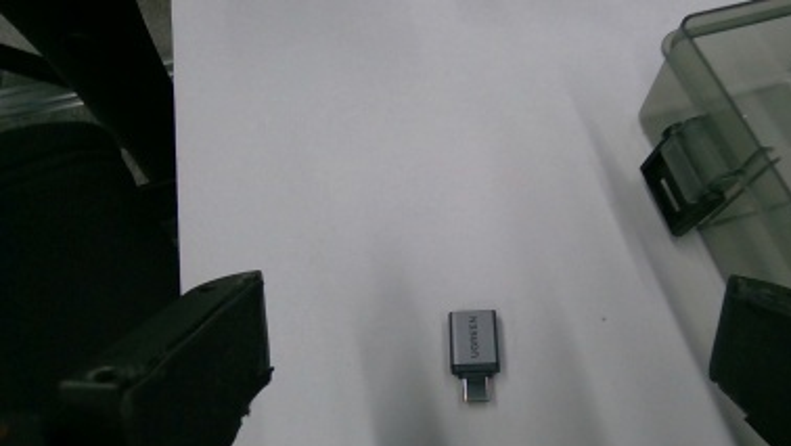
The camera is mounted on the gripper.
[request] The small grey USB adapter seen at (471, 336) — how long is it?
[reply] 2.6 cm
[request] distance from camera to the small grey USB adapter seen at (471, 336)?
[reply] 13.5 cm
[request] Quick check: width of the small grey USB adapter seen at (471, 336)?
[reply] 1.3 cm
